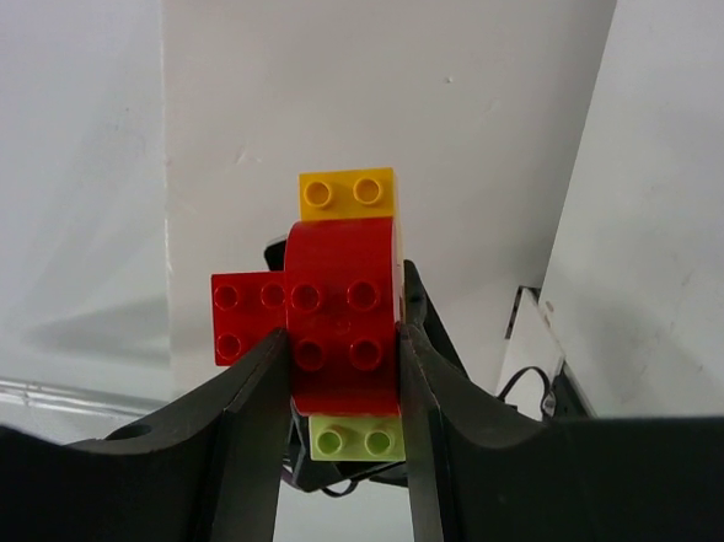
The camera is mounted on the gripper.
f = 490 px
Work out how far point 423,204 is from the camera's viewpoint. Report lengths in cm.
69.7 centimetres
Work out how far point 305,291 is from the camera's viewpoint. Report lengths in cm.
13.8 centimetres
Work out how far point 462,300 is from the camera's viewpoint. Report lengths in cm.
75.1 centimetres
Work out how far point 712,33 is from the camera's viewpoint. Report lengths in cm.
35.3 centimetres
